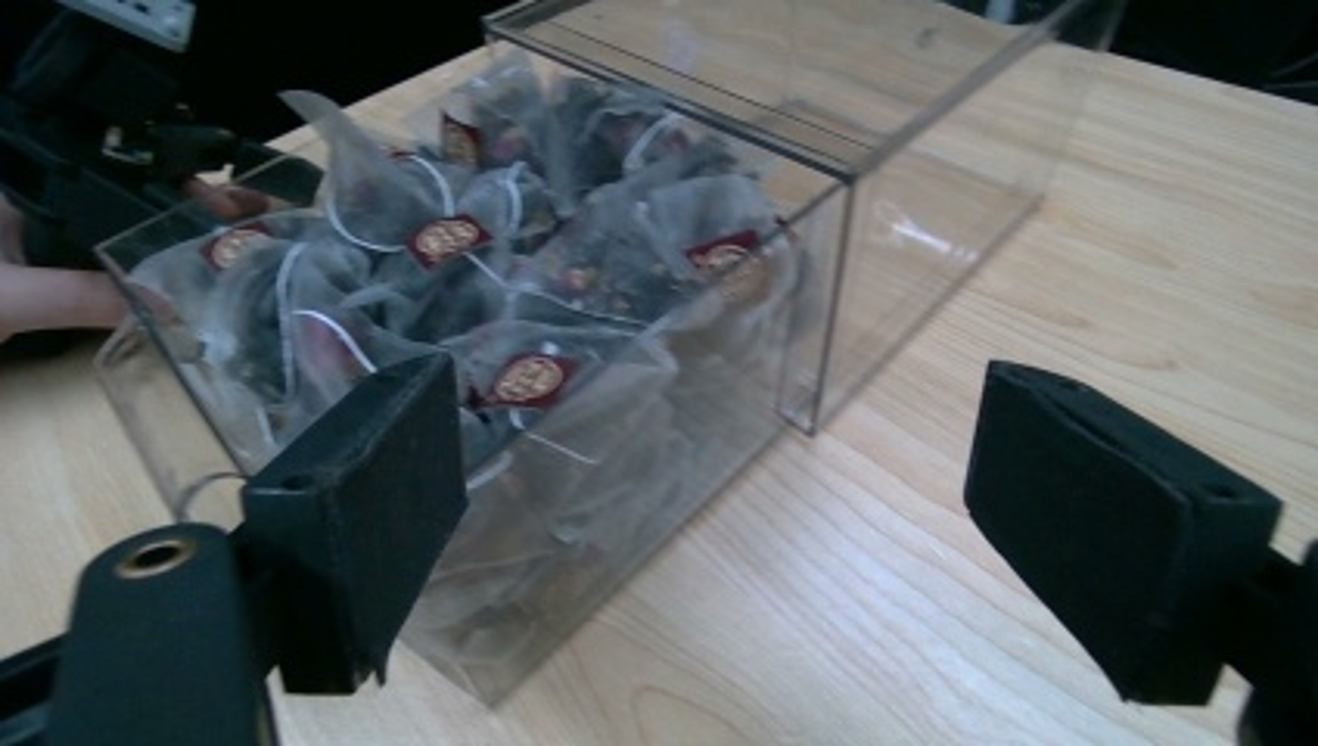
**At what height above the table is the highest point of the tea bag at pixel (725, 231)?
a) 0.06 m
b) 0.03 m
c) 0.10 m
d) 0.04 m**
c

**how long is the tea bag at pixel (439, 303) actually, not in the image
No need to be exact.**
0.04 m

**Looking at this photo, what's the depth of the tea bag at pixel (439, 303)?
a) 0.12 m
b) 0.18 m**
b

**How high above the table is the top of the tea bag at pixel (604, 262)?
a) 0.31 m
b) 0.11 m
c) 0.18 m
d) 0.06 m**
b

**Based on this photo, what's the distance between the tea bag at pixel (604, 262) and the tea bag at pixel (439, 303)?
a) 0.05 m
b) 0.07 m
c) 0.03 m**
a

